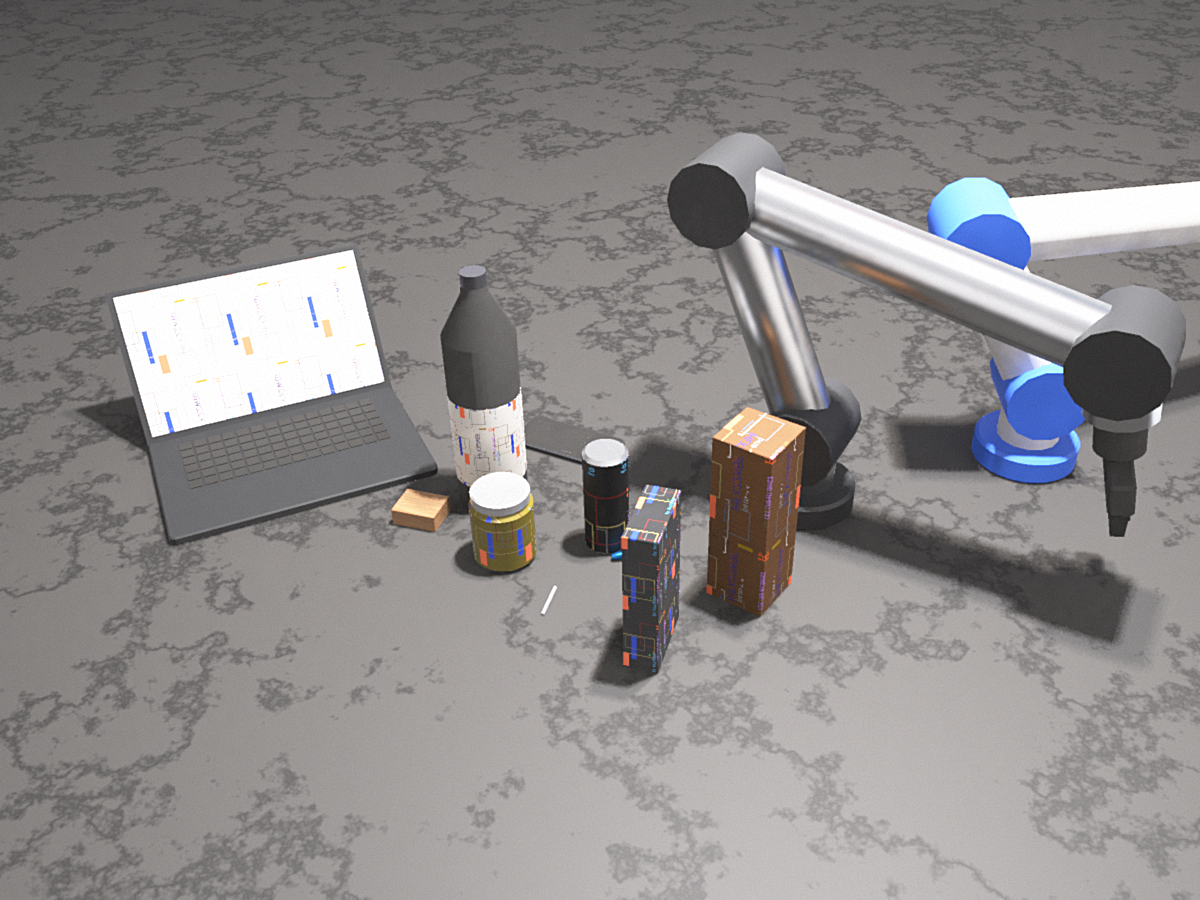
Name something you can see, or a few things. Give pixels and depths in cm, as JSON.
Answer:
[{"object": "bottle", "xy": [482, 385], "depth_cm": 130.8}, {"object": "can", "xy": [605, 494], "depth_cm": 129.4}]

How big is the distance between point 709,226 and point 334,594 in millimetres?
588

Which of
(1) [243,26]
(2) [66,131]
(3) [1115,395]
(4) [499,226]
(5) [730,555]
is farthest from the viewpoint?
(1) [243,26]

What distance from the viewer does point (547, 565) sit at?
4.379 ft

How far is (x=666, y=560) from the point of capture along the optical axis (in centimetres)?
113.8

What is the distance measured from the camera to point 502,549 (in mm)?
1300

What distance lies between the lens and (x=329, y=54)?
3116 mm

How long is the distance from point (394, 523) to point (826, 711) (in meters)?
0.572

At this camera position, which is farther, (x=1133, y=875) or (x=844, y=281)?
(x=844, y=281)

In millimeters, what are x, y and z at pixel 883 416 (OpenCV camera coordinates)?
(391, -46, 1577)

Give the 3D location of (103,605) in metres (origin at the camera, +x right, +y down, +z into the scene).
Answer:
(-0.563, 0.176, 1.296)

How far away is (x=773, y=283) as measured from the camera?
126.0 cm

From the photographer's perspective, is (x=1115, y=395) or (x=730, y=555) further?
(x=730, y=555)

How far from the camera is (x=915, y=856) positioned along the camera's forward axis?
3.284 feet

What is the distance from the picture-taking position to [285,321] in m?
1.589

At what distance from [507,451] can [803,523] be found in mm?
365

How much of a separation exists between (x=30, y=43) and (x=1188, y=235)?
3.150 metres

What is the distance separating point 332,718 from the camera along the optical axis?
1.149 meters
